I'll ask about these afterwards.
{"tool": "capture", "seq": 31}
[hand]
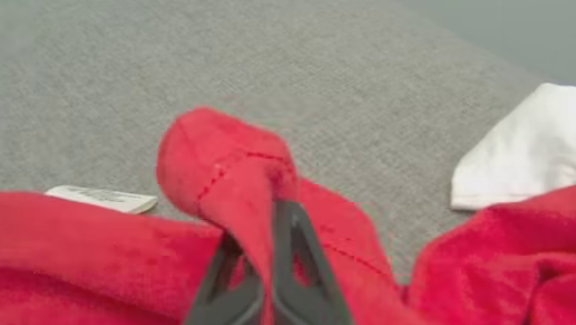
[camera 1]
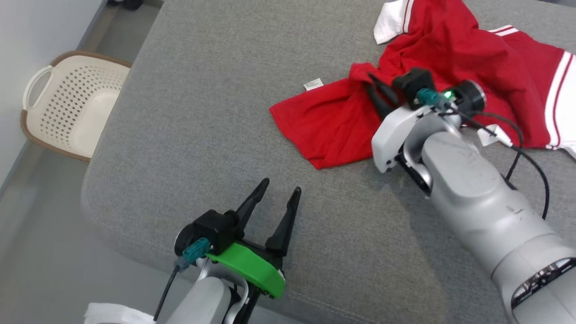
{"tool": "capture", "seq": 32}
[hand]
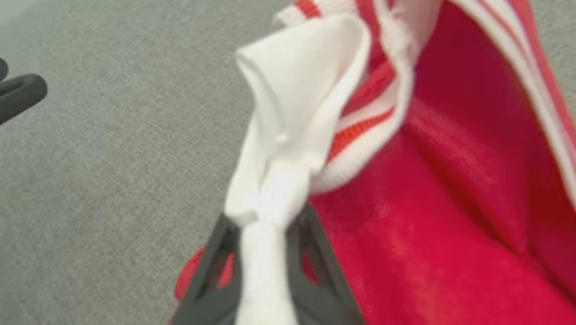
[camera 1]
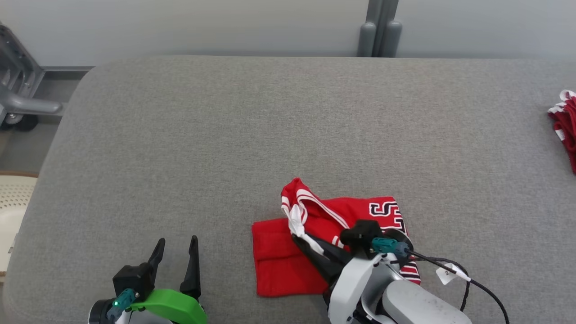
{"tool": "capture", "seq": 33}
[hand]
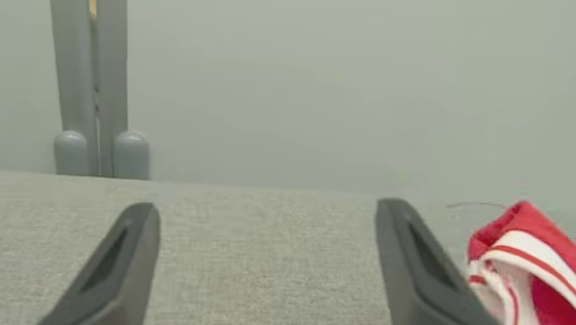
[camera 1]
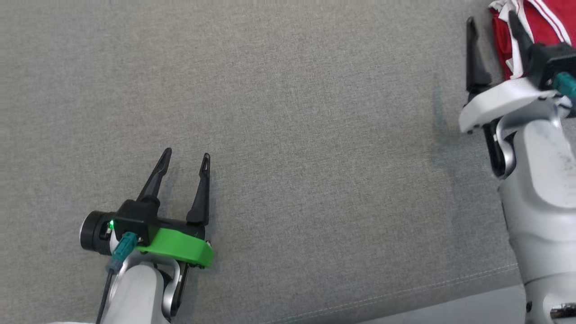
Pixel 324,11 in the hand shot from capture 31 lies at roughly 34.8 cm from the camera.
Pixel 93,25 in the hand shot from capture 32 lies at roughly 37.7 cm from the camera.
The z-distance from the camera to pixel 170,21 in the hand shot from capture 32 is 35.3 cm.
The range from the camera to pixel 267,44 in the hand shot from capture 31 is 30.3 cm.
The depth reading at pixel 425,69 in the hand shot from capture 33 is 62.9 cm.
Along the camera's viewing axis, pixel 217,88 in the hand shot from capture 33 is 61.5 cm out.
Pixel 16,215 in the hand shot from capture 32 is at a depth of 26.0 cm.
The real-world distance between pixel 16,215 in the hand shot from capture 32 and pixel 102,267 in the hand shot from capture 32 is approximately 6.8 cm.
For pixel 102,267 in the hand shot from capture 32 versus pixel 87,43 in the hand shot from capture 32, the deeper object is pixel 87,43 in the hand shot from capture 32.
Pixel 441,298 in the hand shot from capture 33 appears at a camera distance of 8.3 cm.
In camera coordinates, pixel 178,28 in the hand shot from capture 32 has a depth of 34.3 cm.
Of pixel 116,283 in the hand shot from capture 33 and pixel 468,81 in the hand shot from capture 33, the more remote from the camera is pixel 468,81 in the hand shot from capture 33.
